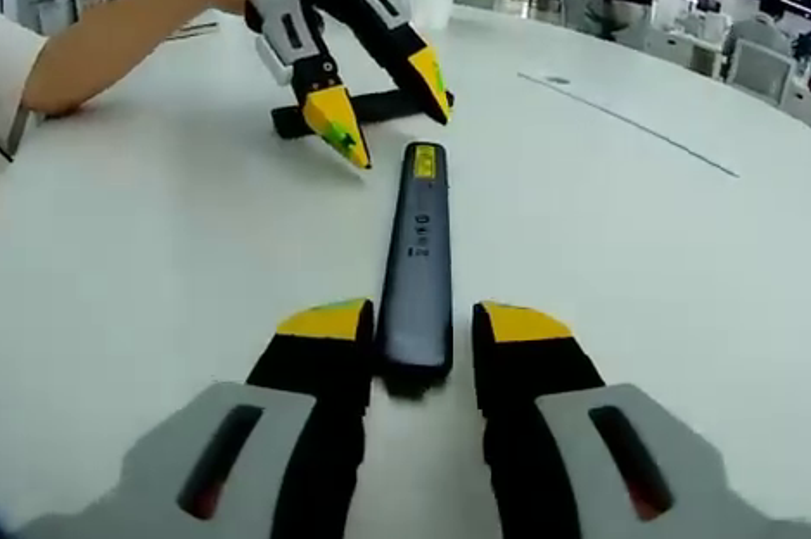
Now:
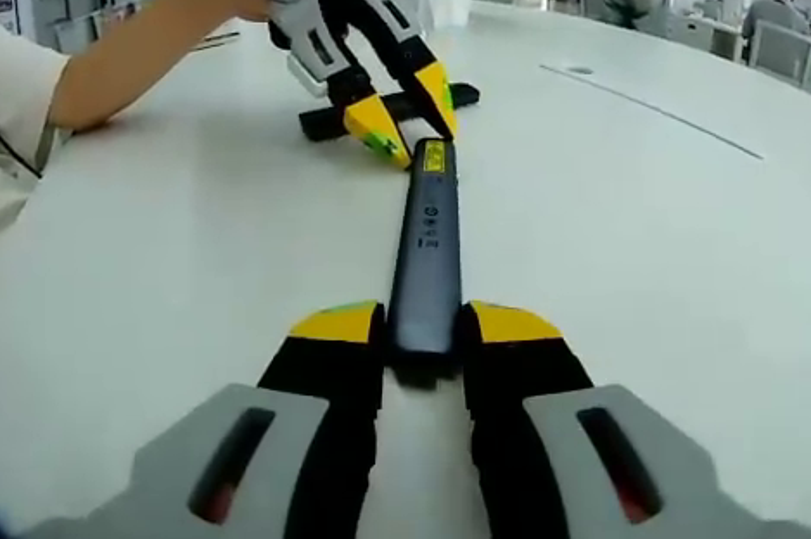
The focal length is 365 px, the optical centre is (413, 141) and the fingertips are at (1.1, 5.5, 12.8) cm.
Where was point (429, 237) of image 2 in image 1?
[420, 246]
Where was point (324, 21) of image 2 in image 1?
[301, 8]
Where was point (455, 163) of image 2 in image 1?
[446, 169]
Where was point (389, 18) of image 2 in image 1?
[378, 5]
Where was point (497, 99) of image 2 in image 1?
[476, 103]
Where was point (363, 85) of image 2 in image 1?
[329, 74]
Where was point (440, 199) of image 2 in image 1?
[431, 206]
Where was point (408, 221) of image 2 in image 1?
[399, 229]
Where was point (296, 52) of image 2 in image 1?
[267, 34]
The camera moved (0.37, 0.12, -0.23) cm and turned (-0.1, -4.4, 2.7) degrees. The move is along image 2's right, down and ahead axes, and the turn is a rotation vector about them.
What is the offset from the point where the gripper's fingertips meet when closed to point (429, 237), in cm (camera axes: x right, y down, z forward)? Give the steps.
Same point in image 1: (420, 246)
Lens distortion: too large to triangulate
Depth by eye: about 14.3 cm
Right of the camera = (x - centre x) * depth / focal length = (429 - 413) * 14.3 / 365 = 0.6 cm
Down from the camera = (y - centre y) * depth / focal length = (237 - 141) * 14.3 / 365 = 3.8 cm
Offset = (right, down, depth) - fingertips = (0.6, 3.8, 14.3) - (1.1, 5.5, 12.8) = (-0.5, -1.7, 1.5) cm
Would the fingertips close on that exact spot? no
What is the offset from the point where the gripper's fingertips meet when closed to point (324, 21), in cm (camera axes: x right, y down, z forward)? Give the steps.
Same point in image 1: (301, 8)
Lens distortion: small
Corrected for the turn = (301, 8) rotated by (0.1, 4.4, -2.7) degrees = (325, 15)
Shift in y = 15 - 21 = -6 px, too small to triangulate
Depth by eye: about 21.1 cm
Right of the camera: about -5.5 cm
Down from the camera: about -7.4 cm
Offset = (right, down, depth) - fingertips = (-5.5, -7.4, 21.1) - (1.1, 5.5, 12.8) = (-6.6, -12.9, 8.3) cm
Would the fingertips close on that exact spot? no
